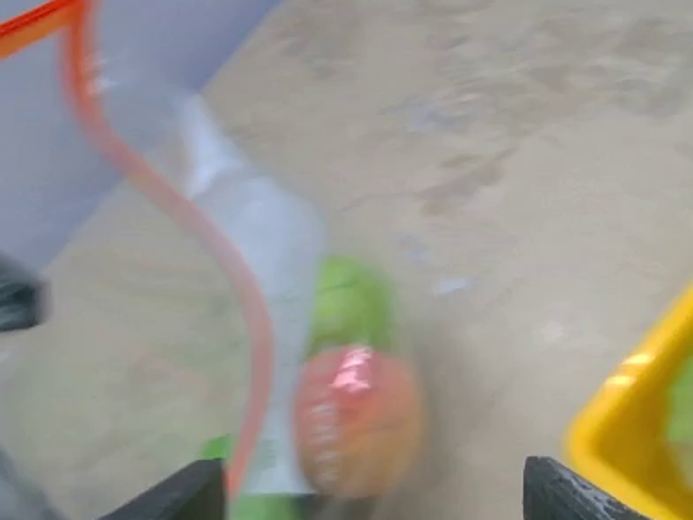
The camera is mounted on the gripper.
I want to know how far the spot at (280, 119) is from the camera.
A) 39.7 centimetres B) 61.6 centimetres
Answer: B) 61.6 centimetres
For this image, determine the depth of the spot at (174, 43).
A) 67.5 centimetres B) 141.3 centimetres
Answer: A) 67.5 centimetres
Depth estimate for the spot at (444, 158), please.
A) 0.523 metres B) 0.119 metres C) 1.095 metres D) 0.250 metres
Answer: A) 0.523 metres
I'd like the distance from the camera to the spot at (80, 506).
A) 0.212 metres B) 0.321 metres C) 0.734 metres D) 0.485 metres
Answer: D) 0.485 metres
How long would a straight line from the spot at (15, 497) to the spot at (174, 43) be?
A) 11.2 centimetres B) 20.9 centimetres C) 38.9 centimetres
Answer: C) 38.9 centimetres
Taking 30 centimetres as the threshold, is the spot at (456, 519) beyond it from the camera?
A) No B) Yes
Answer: B) Yes
